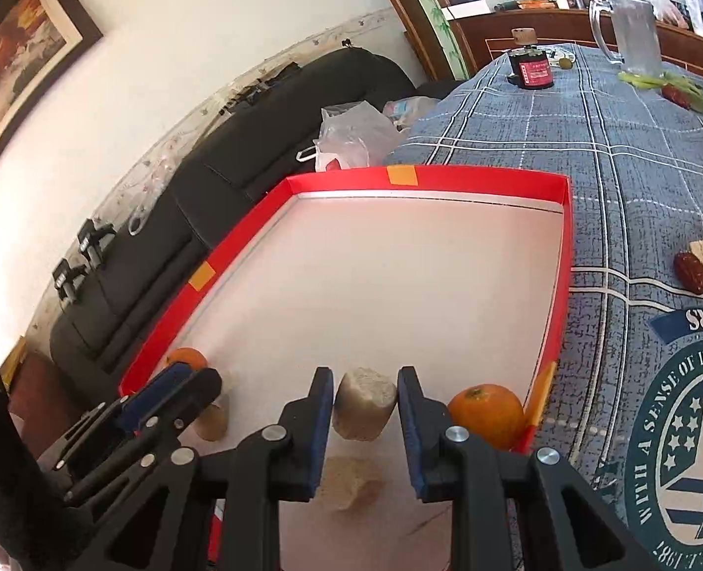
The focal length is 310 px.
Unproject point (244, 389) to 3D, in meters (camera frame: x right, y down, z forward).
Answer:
(-0.067, 0.064, 0.173)

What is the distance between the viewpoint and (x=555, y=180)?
14.7cm

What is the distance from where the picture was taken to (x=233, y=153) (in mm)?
890

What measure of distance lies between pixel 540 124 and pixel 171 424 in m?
0.377

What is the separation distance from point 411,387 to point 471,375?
0.042m

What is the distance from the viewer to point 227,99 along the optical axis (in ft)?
3.191

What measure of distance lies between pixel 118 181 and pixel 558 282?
1.298m

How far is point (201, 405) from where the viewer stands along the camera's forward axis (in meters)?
0.132

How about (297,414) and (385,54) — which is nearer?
(297,414)

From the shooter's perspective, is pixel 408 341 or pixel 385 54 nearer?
pixel 408 341

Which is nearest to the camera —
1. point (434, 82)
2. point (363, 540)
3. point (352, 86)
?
point (363, 540)

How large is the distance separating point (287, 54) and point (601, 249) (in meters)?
1.383

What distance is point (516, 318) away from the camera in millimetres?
133

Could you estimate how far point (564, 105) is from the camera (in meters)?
0.239

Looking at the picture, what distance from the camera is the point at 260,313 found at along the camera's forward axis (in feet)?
0.699

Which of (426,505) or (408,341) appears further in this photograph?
(408,341)

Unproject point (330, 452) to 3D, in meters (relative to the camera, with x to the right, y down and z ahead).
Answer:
(-0.010, 0.078, 0.128)

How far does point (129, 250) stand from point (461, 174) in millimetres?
999

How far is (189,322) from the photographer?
24.0 cm

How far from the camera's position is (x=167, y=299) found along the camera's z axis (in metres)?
0.866

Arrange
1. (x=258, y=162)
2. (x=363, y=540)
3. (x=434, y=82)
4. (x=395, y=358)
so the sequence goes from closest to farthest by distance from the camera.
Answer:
(x=363, y=540) < (x=395, y=358) < (x=258, y=162) < (x=434, y=82)

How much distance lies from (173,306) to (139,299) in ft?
2.658

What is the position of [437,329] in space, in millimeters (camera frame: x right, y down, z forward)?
(43, 22, 148)
